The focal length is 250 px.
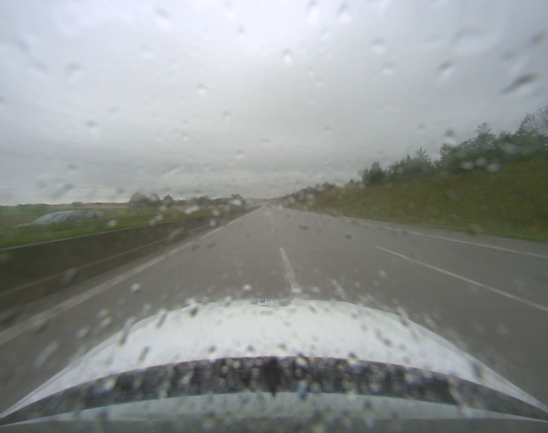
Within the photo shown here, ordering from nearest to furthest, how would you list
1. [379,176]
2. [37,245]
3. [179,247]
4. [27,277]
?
1. [27,277]
2. [37,245]
3. [179,247]
4. [379,176]

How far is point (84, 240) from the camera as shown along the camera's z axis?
551 centimetres

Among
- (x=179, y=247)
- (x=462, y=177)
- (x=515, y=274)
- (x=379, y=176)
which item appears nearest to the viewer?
(x=515, y=274)

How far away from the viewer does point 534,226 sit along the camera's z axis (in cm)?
1170

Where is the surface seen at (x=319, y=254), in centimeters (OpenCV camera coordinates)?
(143, 118, 801)

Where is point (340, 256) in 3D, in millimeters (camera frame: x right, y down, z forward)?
(1946, 1143, 7491)

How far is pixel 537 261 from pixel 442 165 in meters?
37.0

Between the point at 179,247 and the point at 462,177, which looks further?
the point at 462,177

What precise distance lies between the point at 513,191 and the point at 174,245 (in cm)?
2330

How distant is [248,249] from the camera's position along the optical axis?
8.85 metres

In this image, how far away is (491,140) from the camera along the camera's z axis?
26544 mm

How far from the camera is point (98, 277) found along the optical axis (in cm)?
549

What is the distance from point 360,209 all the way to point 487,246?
30.8 metres

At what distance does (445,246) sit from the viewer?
29.6ft

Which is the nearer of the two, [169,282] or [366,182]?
[169,282]

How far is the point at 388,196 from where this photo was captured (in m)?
39.2

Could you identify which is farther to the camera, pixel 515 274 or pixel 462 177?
pixel 462 177

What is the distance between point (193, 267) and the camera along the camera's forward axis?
20.6 feet

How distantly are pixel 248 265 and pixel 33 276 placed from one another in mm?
4089

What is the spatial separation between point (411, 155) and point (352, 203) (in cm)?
1517

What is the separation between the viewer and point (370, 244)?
9.81 m

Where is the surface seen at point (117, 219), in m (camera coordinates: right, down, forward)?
(-6.92, 0.11, 10.90)

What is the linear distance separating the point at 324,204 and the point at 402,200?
110ft
